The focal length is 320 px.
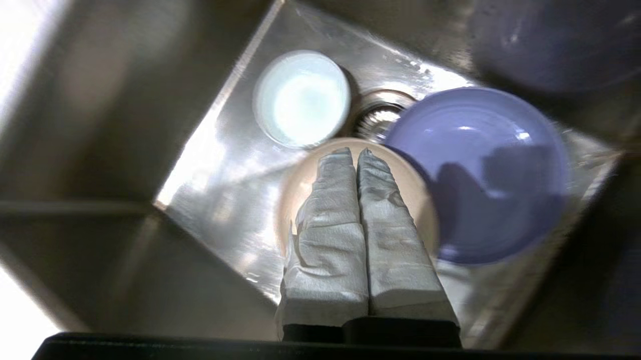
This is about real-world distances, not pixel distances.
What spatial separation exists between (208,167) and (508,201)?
39.1cm

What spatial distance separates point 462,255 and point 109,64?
1.396 ft

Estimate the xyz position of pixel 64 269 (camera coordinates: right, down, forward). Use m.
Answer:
(-0.239, 0.082, 0.297)

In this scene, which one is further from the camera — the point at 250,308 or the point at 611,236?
the point at 250,308

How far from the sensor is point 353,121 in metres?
0.417

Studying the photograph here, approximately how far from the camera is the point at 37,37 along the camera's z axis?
0.908 feet

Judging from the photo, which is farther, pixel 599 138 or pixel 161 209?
pixel 161 209

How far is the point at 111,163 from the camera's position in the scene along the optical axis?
0.396 meters

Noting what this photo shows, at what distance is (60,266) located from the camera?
0.972ft

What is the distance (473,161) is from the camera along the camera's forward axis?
0.369 meters

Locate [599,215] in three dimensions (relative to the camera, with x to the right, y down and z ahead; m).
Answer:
(0.272, 0.033, 0.313)

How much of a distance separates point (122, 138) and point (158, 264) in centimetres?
15.9

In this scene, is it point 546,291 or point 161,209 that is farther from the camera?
point 161,209

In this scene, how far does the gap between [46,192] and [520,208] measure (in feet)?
1.689

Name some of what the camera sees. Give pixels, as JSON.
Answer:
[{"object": "cream plate", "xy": [305, 185]}]

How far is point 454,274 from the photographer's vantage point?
14.55 inches

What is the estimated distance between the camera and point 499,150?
14.22 inches

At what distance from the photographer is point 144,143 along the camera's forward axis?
42.1 centimetres
